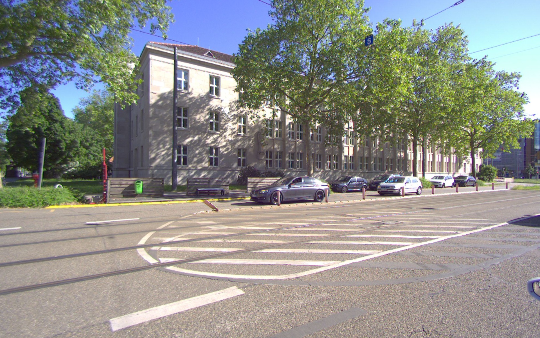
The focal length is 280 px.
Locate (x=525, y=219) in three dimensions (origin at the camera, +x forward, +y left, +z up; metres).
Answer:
(9.15, -8.38, -1.53)

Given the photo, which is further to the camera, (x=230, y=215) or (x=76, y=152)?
(x=76, y=152)

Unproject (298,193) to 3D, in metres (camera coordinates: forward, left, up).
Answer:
(15.12, -1.44, -1.16)

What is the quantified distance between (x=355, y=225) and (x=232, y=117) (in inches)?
924

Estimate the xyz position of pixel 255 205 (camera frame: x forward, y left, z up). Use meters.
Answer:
(13.19, 0.78, -1.58)

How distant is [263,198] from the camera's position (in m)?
14.4

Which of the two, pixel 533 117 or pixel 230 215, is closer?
pixel 230 215

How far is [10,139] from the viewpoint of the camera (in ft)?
143

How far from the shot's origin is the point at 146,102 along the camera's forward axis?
82.3 ft

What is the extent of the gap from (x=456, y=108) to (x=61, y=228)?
3130cm

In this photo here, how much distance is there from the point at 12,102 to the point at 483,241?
2481 cm

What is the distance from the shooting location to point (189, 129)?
27.0 m

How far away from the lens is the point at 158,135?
83.1 feet

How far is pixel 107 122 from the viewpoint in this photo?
6206cm

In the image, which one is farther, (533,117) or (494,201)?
(533,117)

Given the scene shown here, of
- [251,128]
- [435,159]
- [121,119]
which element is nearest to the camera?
[251,128]

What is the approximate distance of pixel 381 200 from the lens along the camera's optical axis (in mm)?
15248

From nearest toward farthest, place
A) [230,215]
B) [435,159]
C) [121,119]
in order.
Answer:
[230,215], [121,119], [435,159]

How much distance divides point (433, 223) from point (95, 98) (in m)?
76.3

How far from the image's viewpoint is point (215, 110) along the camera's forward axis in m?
28.7

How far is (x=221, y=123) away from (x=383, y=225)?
76.2ft

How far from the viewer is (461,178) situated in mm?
37820

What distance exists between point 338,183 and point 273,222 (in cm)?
1677
